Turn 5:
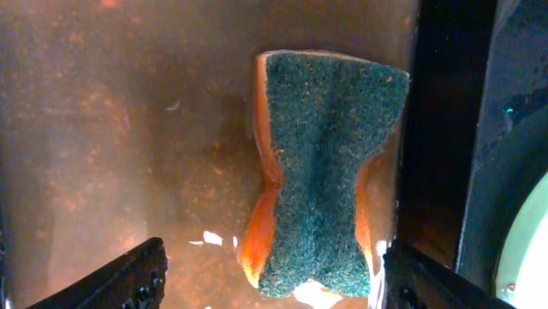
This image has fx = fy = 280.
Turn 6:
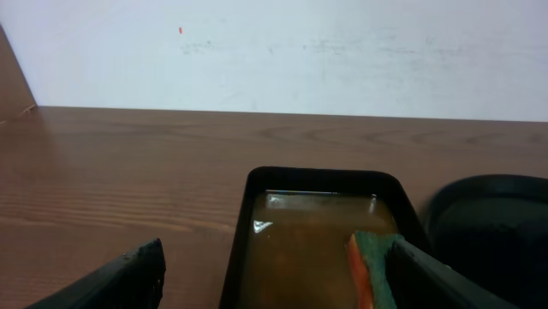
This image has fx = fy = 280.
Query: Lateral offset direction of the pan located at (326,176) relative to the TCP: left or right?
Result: Right, I think.
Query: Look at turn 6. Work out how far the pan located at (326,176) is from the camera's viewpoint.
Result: It's 354 mm away.
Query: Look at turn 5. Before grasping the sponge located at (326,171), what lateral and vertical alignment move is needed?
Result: Shift it 18 mm to the right and 26 mm up.
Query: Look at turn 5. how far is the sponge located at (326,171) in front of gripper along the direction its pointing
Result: It's 10 mm.
